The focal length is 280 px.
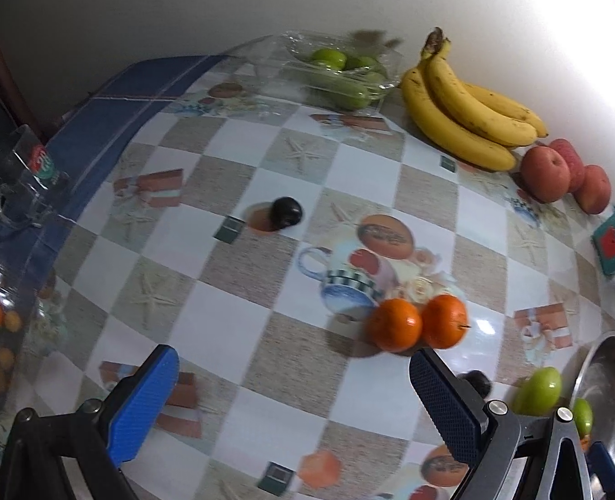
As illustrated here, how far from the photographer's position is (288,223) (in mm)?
224

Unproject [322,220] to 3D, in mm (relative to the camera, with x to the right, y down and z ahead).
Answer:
(13, -25, 239)

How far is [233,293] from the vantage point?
0.684 feet

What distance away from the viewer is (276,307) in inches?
8.06

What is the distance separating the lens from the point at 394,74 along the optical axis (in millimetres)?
274

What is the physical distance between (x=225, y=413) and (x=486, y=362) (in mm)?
213

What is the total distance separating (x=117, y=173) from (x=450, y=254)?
1.206 feet

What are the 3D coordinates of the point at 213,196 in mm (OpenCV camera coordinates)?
(-88, -51, 248)

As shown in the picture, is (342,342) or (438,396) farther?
(342,342)

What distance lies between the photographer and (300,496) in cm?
13.8

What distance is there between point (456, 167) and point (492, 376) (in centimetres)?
22.0

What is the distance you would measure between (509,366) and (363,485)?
0.16 metres

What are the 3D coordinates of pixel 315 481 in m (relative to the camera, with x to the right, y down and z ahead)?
(0.008, 0.161, 0.145)

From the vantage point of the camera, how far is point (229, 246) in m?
0.23

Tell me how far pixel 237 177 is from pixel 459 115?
0.25 meters

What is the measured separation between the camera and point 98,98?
1.201 ft

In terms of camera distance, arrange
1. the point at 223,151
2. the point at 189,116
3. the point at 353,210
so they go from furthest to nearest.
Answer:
the point at 189,116 → the point at 223,151 → the point at 353,210

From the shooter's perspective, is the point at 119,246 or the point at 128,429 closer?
the point at 128,429

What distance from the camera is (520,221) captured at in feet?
0.81

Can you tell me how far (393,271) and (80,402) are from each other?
11.72 inches

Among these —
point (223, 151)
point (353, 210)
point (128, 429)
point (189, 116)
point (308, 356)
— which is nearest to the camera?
point (128, 429)

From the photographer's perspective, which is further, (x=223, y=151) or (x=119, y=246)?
(x=223, y=151)

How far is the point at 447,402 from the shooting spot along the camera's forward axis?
0.07 m
